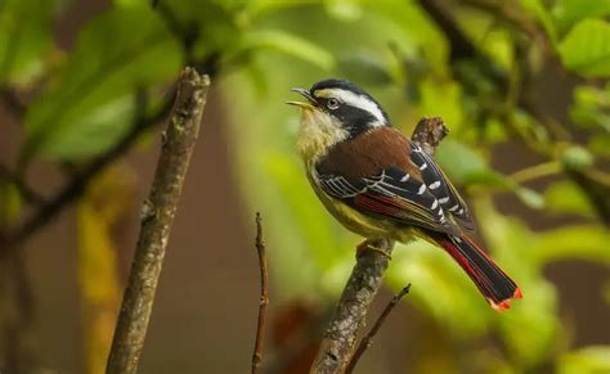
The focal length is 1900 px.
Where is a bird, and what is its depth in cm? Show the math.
Location: (388, 181)
Endpoints: (292, 89), (511, 300)
Size in pixels = √((511 - 292)² + (300 - 89)²) = 304 px
Actual size ≈ 11.6 cm
Depth = focal length · actual size / size in pixels = 1900 · 11.6 / 304 = 72.5 cm
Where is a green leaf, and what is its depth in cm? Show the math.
Location: (101, 85)
Endpoints: (27, 160), (158, 18)
Size in pixels = √((158 - 27)² + (160 - 18)²) = 193 px
Actual size ≈ 10.5 cm
Depth = focal length · actual size / size in pixels = 1900 · 10.5 / 193 = 103.4 cm
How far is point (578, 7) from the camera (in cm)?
86.8
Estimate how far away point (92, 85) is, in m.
1.030
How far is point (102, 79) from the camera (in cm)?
103.1
